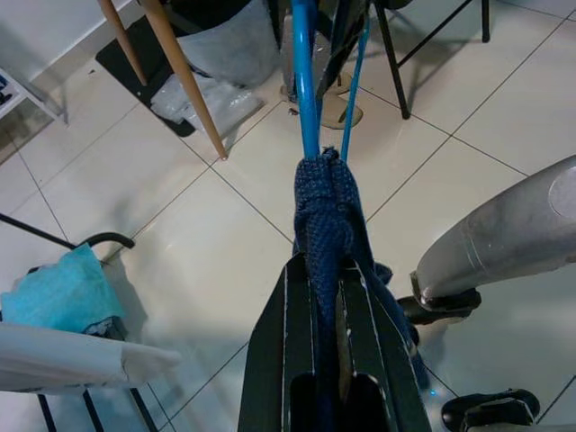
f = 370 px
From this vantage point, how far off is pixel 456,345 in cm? 87.6
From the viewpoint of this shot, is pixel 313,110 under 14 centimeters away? yes
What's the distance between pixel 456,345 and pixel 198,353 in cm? 68.8
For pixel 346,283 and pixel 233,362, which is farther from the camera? pixel 233,362
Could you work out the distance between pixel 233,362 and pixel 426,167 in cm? 78.8
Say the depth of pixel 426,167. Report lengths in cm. 109.3
